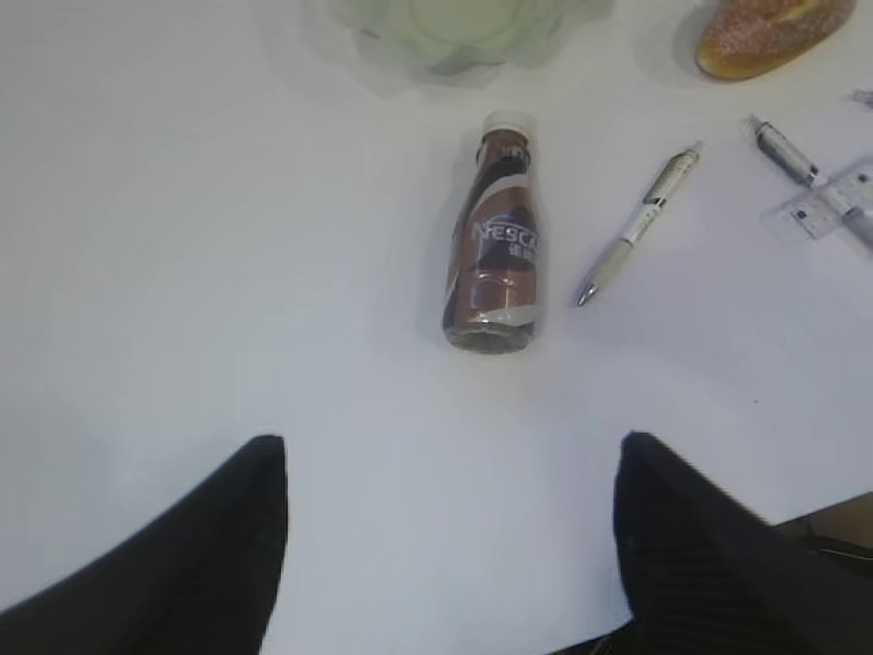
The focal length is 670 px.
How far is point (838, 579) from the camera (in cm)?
7.5
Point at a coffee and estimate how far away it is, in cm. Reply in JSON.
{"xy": [498, 239], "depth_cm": 41.1}
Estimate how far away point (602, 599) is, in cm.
39.3
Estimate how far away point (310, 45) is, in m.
0.546
